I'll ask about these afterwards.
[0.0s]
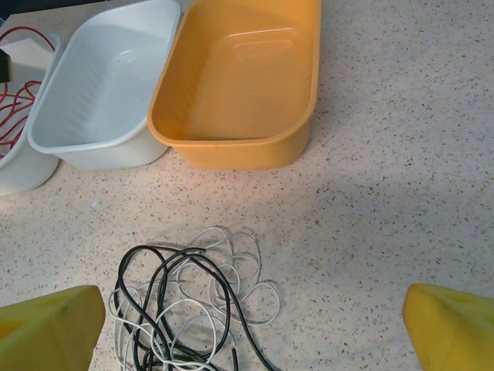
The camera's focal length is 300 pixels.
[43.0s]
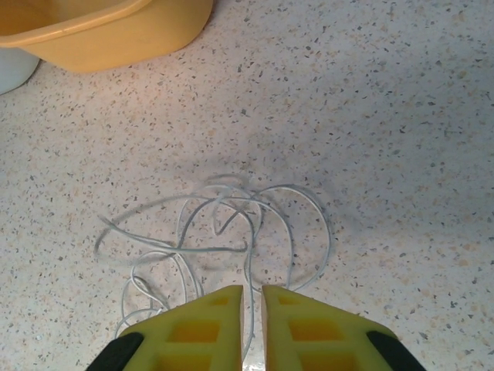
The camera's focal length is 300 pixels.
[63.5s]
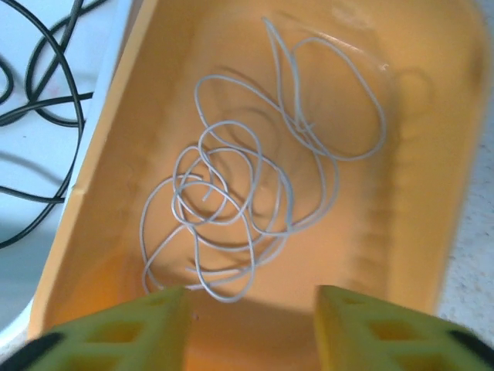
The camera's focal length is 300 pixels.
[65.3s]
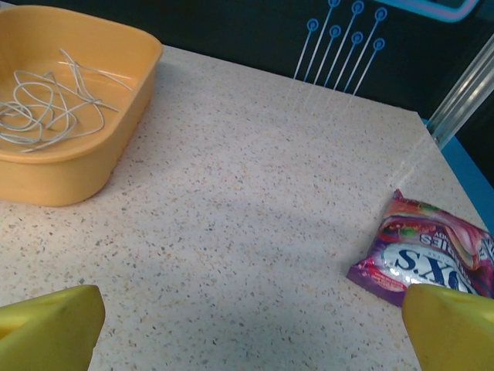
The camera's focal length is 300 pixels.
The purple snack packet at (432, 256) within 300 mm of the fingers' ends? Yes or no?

yes

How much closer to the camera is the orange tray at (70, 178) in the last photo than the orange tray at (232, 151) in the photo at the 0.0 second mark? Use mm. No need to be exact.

54 mm

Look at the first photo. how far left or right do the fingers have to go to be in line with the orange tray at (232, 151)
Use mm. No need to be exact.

16 mm left

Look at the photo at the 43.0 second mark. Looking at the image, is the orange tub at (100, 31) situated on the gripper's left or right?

left

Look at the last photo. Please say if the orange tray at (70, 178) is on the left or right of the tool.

left

